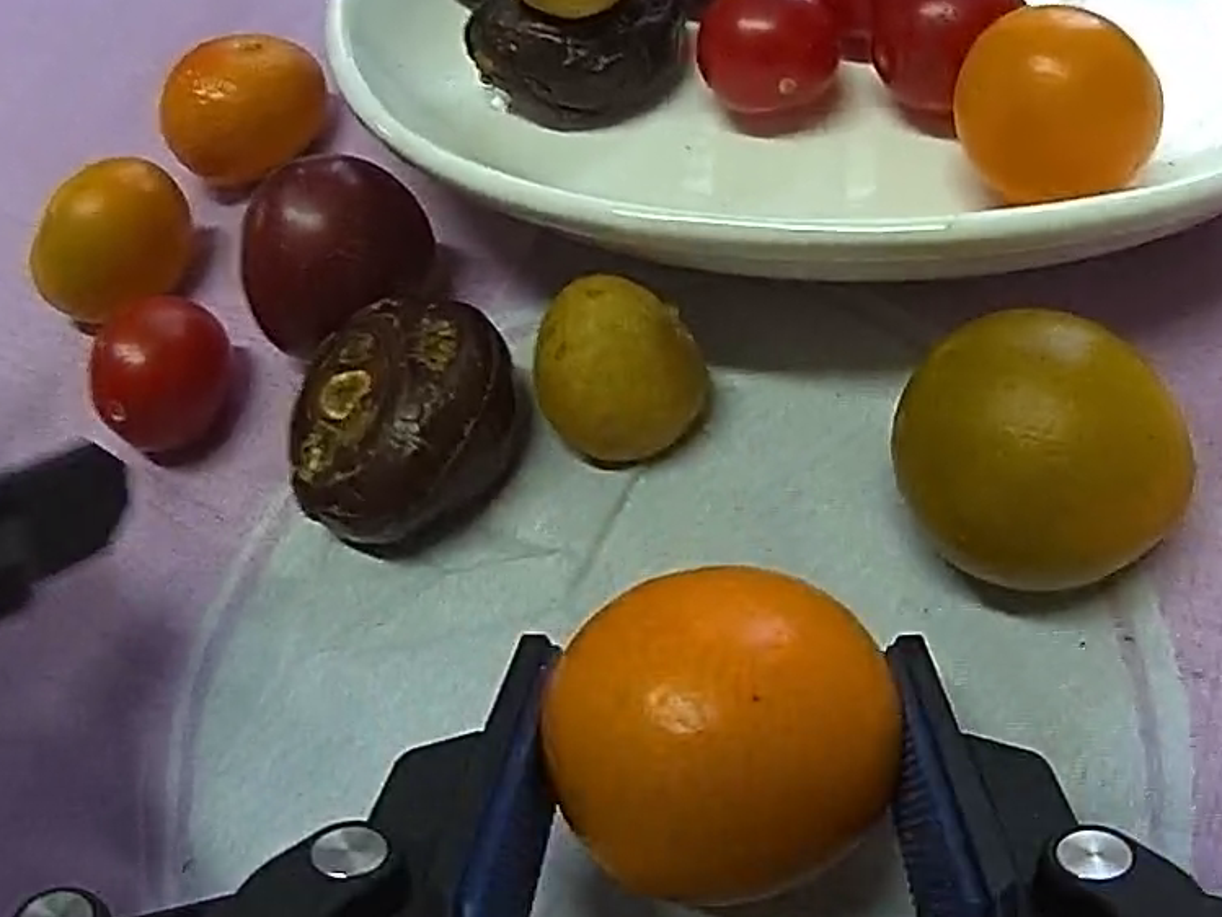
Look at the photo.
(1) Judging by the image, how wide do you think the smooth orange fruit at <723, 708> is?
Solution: 0.037 metres
